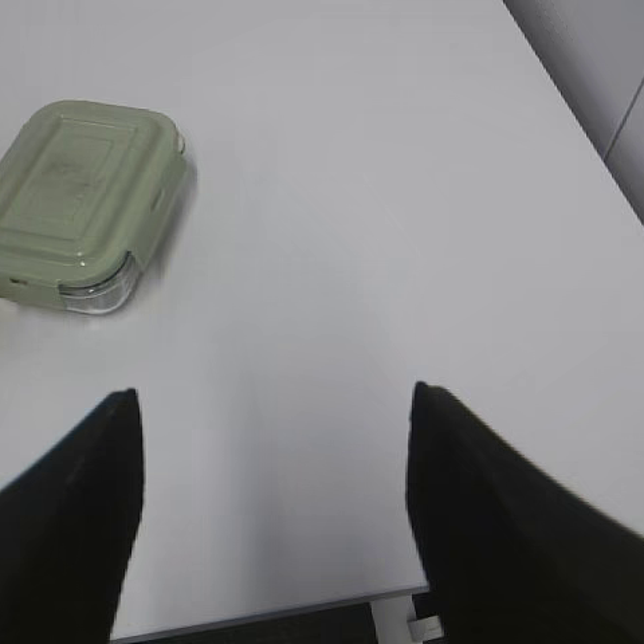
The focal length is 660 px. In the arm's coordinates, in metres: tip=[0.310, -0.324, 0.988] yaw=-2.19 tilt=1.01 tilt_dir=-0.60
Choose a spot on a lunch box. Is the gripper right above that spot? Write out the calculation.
Lunch box: pixel (70, 200)
Going straight down, the gripper lands at: (276, 617)
Offset right in the picture ≈ -0.115 m
Offset up in the picture ≈ 0.211 m
Picture right, in the arm's axes = (cos(yaw), sin(yaw)) = (cos(-2.19), sin(-2.19)) = (-0.580, -0.814)
Picture up, in the arm's axes = (-sin(yaw), cos(yaw)) = (0.814, -0.580)
Move = offset right × picture right + offset up × picture up = -0.115 × (-0.580, -0.814) + 0.211 × (0.814, -0.580) = (0.238, -0.029) m
Goal = tip + move = (0.310, -0.324) + (0.238, -0.029) = (0.548, -0.353) m
Length of the move = √(0.238² + (-0.029)²) = 0.240 m
Lined up (within 0.02 m)? 0.240 ≥ 0.02, so no
